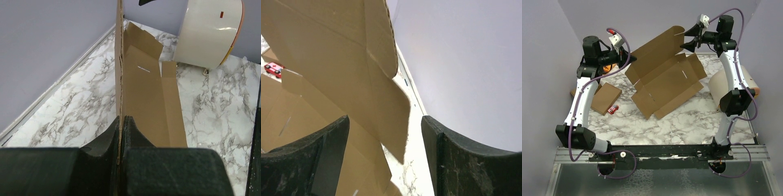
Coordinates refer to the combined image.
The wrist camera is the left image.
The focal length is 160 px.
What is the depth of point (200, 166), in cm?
3.1
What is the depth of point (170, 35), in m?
0.811
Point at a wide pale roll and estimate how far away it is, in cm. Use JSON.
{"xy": [208, 34], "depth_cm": 50.9}
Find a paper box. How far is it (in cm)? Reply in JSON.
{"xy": [146, 102], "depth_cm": 46.1}
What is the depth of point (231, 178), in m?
0.465
